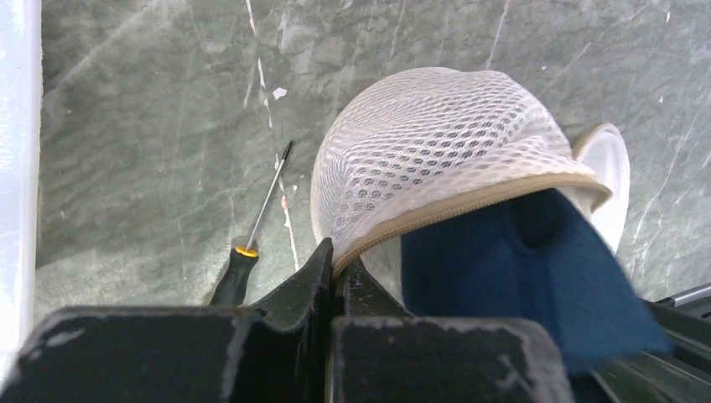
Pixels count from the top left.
In the actual world, point (244,121) is how far from point (493,211) in cm? Round it. Just the number.
16
Find the depth of point (493,211). Use cm. Round it. Just the number.
12
distance camera point (697,223)
Use cm. Round it. Just the number.
37
camera-to-point (197,34) minus camera-to-point (24,70) in cm? Round it. Just the number.
10
how far away is point (274,358) from the camera in this shot
Use cm. Round it. Just the number.
4
Estimate the distance from the camera to point (640,133). Use cm. Round it. Just the number.
32
